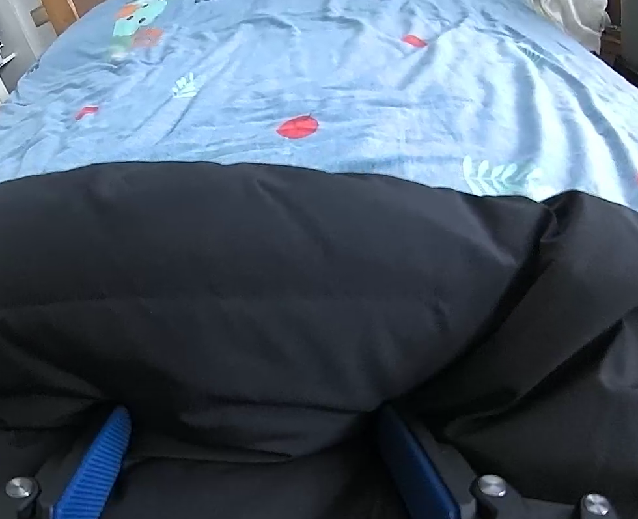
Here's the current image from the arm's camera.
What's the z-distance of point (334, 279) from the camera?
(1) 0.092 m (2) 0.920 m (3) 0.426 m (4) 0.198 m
(1) 0.092 m
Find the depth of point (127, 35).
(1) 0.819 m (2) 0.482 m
(1) 0.819 m
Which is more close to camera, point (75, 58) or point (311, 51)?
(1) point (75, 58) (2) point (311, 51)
(2) point (311, 51)
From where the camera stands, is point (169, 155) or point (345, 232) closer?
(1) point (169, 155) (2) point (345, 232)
(2) point (345, 232)
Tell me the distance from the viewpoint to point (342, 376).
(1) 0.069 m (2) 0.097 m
(2) 0.097 m
